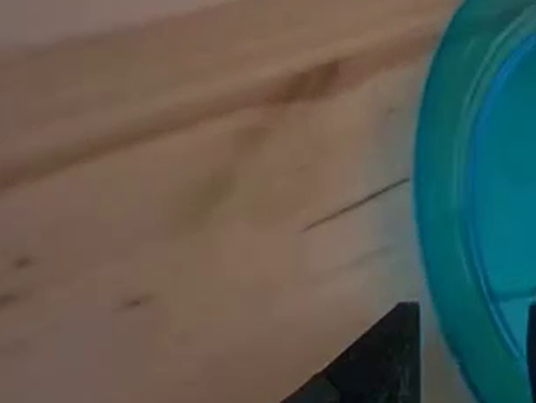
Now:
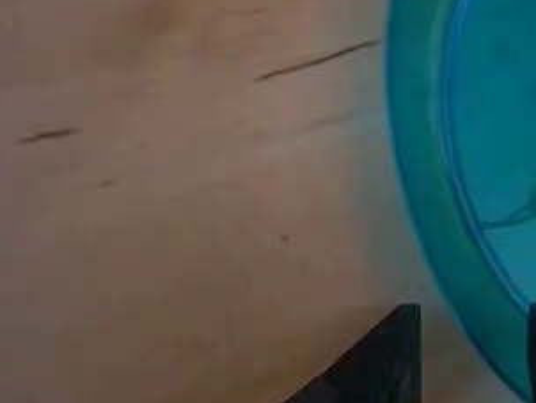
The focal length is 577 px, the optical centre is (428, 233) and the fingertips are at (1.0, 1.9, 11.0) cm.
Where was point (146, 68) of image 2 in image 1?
[212, 231]
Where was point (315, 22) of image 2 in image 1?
[349, 171]
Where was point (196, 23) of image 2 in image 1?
[250, 186]
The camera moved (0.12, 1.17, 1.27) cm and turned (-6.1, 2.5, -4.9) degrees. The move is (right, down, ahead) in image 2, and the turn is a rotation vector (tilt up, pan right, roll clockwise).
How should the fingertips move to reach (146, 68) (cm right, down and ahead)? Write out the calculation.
Match in image 1: (212, 231)
Lens distortion: small
Without the rotation = (212, 231) rotated by (6.1, -2.5, 4.9) degrees = (185, 149)
Parallax in y = 149 − 68 = 81 px
Pixels from centre = 149 − 233 = -84 px
Depth = (focal length × move down − pixels from centre × move ahead) / parallax = (577 × 1.17 − (-84) × 1.27) / 81 = (675.09 − (-106.68)) / 81 = 781.77 / 81 = 9.7 cm
Right of the camera = (x − centre x) × depth / focal length = (146 − 428) × 9.7 / 577 = -4.7 cm
Down from the camera = (y − centre y) × depth / focal length = (68 − 233) × 9.7 / 577 = -2.8 cm
From the fingertips = (right, down, depth) − fingertips = (-4.7, -2.8, 9.7) − (1.0, 1.9, 11.0) = (-5.7, -4.7, -1.3) cm
Between the fingers? no
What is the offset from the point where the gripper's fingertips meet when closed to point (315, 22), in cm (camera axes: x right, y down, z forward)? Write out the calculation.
Match in image 1: (349, 171)
Lens distortion: small
Without the rotation = (349, 171) rotated by (6.1, -2.5, 4.9) degrees = (330, 99)
Parallax in y = 99 − 22 = 77 px
Pixels from centre = 99 − 233 = -134 px
Depth = (focal length × move down − pixels from centre × move ahead) / parallax = (577 × 1.17 − (-134) × 1.27) / 77 = (675.09 − (-170.18)) / 77 = 845.27 / 77 = 11.0 cm
Right of the camera = (x − centre x) × depth / focal length = (315 − 428) × 11.0 / 577 = -2.2 cm
Down from the camera = (y − centre y) × depth / focal length = (22 − 233) × 11.0 / 577 = -4.0 cm
From the fingertips = (right, down, depth) − fingertips = (-2.2, -4.0, 11.0) − (1.0, 1.9, 11.0) = (-3.2, -5.9, 0.0) cm
Between the fingers? no
